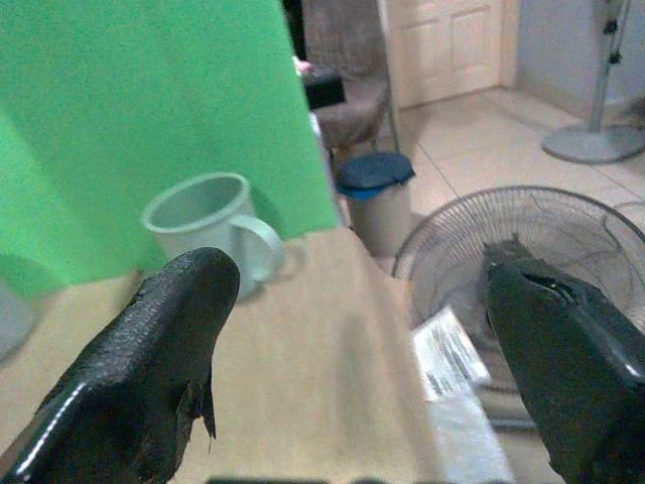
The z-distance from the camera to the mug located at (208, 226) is 0.29 meters.
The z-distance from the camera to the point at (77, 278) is 0.40 meters.
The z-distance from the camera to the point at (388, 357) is 0.26 meters.
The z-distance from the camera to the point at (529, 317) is 0.08 meters.
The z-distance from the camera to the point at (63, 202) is 0.35 meters.
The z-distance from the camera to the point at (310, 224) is 0.38 meters.
